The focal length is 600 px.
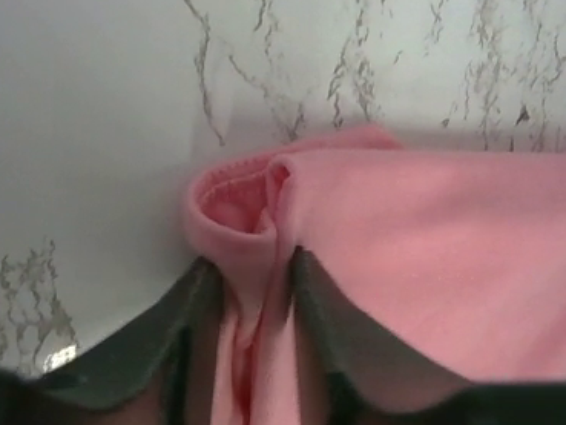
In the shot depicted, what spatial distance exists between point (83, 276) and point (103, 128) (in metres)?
0.034

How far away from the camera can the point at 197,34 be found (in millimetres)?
132

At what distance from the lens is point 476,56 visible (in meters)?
0.183

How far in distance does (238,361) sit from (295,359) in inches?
0.57

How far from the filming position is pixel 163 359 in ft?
0.271

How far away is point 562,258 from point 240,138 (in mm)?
140

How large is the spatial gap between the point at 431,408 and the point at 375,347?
0.158 ft

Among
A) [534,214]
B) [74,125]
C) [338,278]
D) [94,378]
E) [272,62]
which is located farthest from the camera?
[534,214]

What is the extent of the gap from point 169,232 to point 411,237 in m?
0.072

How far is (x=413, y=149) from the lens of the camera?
0.567ft

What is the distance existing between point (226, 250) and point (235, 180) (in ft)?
0.058

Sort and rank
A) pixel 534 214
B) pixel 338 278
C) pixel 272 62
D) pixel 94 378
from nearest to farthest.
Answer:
pixel 94 378 < pixel 272 62 < pixel 338 278 < pixel 534 214

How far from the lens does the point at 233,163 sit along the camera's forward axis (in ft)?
0.480

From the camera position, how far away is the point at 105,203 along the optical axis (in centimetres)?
13.2

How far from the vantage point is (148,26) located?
0.412 ft

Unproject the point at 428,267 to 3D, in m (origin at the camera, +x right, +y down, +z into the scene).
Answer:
(0.044, 0.017, 0.184)

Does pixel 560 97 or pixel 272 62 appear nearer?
pixel 272 62

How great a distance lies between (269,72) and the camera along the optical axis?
0.145 m

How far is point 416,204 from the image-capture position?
0.565ft

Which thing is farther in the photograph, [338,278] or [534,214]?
[534,214]

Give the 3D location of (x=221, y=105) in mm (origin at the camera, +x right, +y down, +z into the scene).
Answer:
(-15, -25, 141)

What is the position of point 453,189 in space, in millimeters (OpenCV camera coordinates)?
(50, -7, 179)

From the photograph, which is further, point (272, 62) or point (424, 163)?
point (424, 163)
